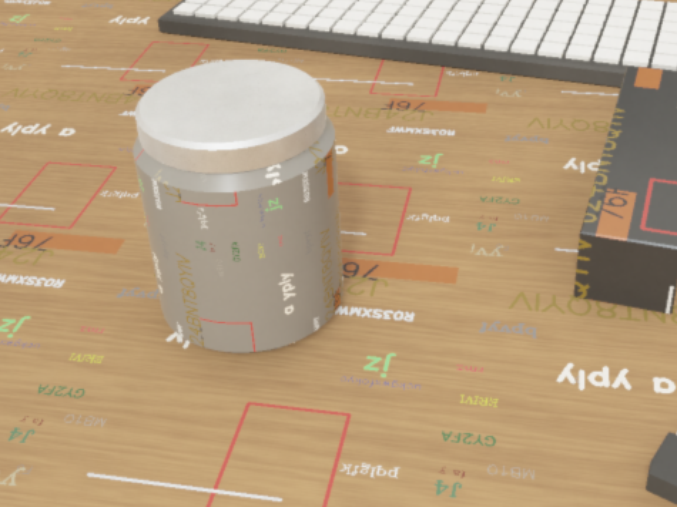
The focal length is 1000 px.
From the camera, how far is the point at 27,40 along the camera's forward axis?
2.534 ft

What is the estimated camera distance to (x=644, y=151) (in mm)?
519

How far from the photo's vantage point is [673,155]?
1.687 ft

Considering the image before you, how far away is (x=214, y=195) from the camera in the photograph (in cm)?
40.8

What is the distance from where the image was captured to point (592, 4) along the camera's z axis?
737 mm

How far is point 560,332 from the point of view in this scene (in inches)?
18.38

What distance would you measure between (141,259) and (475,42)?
300mm

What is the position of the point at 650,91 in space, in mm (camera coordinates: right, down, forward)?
(182, -94, 573)

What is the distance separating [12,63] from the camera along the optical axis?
0.739m

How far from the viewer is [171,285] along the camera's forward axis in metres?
0.451

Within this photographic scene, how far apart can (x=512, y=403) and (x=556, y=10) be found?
1.327 ft

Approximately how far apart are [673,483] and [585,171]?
9.51 inches

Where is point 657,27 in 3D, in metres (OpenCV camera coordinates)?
(0.230, -0.163, 0.705)

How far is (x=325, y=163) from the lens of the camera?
0.428 m

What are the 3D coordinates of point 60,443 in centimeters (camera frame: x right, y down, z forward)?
(-11.6, 7.9, 42.6)
